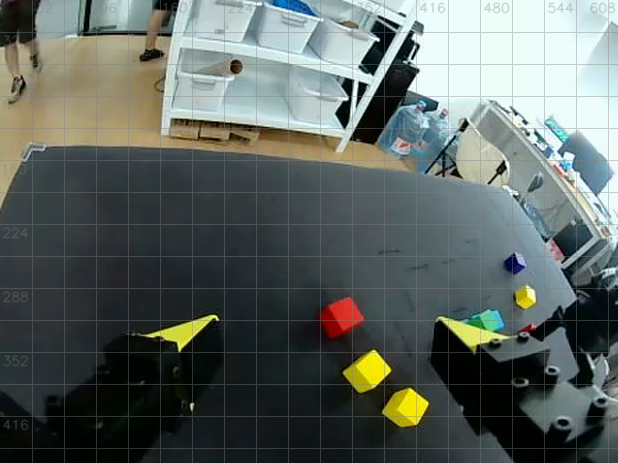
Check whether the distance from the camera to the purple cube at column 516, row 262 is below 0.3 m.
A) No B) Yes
A
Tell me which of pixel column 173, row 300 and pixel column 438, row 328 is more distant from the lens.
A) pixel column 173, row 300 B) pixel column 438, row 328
A
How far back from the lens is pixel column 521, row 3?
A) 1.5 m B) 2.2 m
A
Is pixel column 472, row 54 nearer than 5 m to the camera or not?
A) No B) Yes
B
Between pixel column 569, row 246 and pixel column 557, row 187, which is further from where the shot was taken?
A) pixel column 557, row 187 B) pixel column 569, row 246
A
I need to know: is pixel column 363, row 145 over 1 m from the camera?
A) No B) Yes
B
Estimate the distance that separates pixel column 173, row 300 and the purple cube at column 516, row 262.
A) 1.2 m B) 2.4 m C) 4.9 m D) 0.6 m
D
